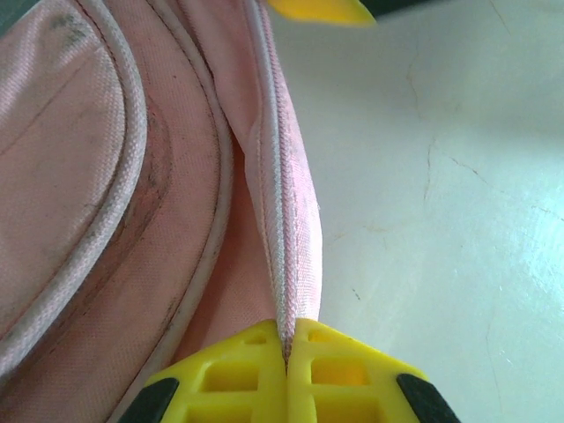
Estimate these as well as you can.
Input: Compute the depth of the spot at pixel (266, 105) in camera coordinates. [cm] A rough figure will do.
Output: About 10 centimetres
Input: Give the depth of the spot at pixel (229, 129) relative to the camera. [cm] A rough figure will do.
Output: About 13 centimetres
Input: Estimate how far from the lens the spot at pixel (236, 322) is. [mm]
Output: About 122 millimetres
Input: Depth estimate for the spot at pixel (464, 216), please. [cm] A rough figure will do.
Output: About 22 centimetres
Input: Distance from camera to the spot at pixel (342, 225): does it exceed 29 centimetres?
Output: No
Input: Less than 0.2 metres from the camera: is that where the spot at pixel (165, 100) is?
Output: Yes
